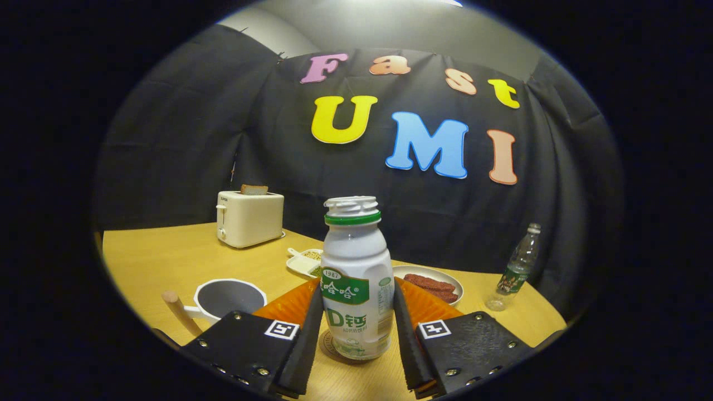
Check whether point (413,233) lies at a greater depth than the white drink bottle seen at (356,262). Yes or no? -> Yes
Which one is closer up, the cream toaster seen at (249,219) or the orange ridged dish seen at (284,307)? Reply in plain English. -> Looking at the cream toaster seen at (249,219) and the orange ridged dish seen at (284,307), what sits nearer the lens is the orange ridged dish.
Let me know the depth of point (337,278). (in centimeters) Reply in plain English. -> From the lens, point (337,278) is about 10.4 cm away.
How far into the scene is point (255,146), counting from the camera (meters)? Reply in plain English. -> Measured from the camera, point (255,146) is 0.844 m away.
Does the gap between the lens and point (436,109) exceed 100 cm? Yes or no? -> No
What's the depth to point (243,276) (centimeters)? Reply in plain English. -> Looking through the camera, point (243,276) is about 29.9 cm away.
